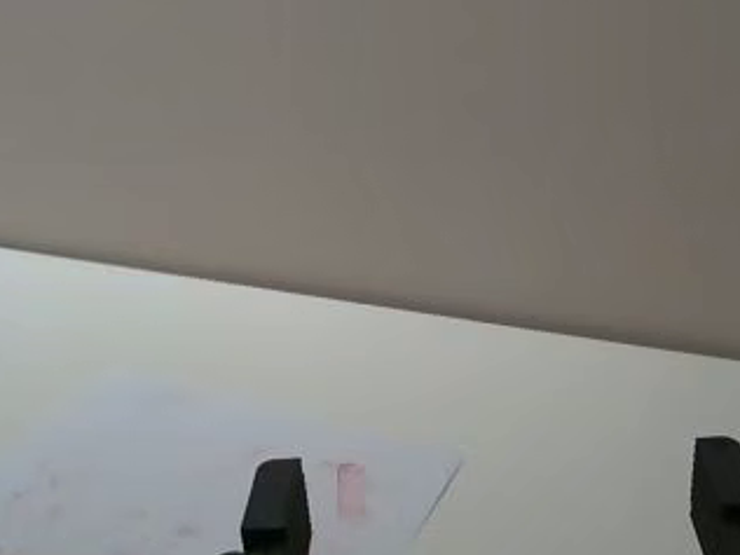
Prompt: How much farther from the viewer is the spot at pixel (24,249) than the spot at pixel (289,5)?
A. 4 in B. 6 in
Response: B.

Prompt: How much farther from the viewer is the spot at pixel (66,17) than the spot at pixel (624,71)?
A. 2 in B. 5 in
Response: B.

Prompt: is the spot at pixel (661,319) further away than 8 in from cam
A. No B. Yes
Response: B.

